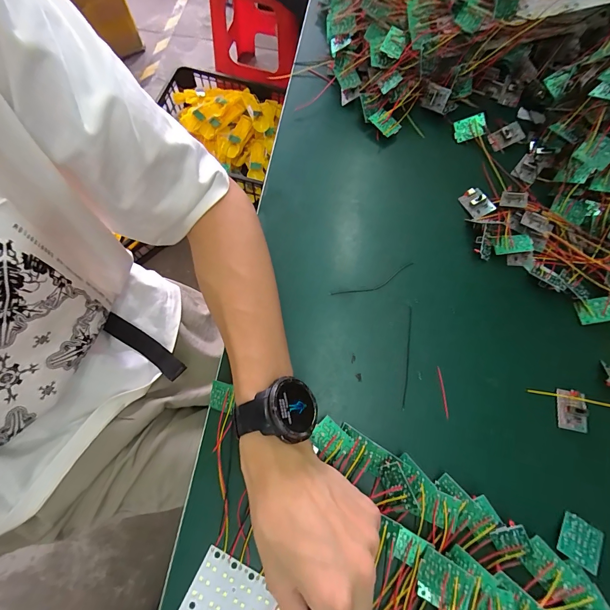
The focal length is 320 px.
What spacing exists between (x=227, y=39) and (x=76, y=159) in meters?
1.337

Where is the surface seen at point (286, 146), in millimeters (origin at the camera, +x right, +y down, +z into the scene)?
(-23, -202, 411)

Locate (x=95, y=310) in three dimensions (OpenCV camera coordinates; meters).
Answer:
(-0.216, 0.005, 0.332)

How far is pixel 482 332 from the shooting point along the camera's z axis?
13.42 inches

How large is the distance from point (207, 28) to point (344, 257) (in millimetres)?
1931

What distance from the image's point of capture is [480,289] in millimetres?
357

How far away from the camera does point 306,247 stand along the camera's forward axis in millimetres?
360

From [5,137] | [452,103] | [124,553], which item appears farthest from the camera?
[124,553]

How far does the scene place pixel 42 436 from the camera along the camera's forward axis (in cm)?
34.6

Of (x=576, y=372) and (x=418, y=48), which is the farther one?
(x=418, y=48)

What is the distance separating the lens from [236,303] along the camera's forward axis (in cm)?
27.1

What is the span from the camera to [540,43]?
422 millimetres

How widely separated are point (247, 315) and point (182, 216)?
10.7 centimetres

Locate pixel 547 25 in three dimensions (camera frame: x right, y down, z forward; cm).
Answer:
(29.7, -34.3, 39.6)

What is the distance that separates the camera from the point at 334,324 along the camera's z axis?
1.088 ft

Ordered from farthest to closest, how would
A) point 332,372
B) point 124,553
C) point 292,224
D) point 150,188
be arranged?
point 124,553
point 292,224
point 332,372
point 150,188

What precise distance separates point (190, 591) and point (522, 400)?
1.102 feet

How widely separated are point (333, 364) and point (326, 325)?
0.041 m

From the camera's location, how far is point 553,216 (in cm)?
36.8

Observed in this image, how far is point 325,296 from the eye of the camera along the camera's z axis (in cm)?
34.2

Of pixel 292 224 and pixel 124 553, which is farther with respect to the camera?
pixel 124 553

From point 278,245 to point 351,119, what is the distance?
211 millimetres

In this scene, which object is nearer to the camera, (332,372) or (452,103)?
(332,372)
